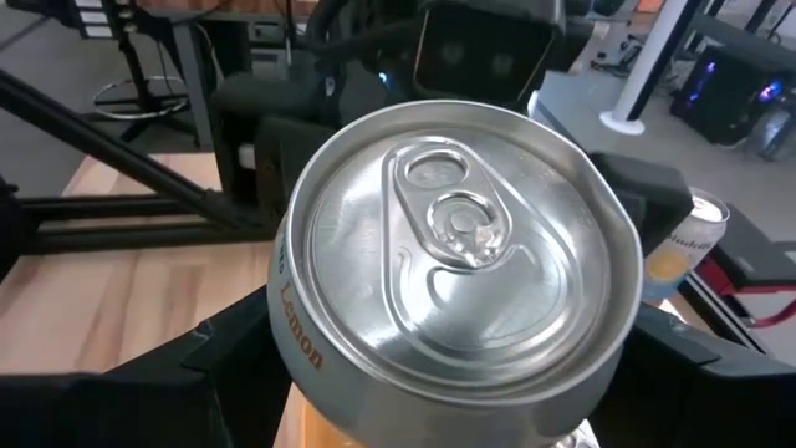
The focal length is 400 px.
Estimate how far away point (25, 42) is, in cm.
247.6
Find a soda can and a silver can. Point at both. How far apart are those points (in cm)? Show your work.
Soda can: at (698, 234), depth: about 38.7 cm
Silver can: at (454, 280), depth: about 6.5 cm
Gap in the image plane: about 28.3 cm
Depth gap = 38.7 - 6.5 = 32.2 cm
Distance = sqrt(gap in the image plane^2 + depth gap^2) = sqrt(28.3^2 + 32.2^2) = 42.9 cm
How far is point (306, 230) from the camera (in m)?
0.07
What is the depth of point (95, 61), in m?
2.38
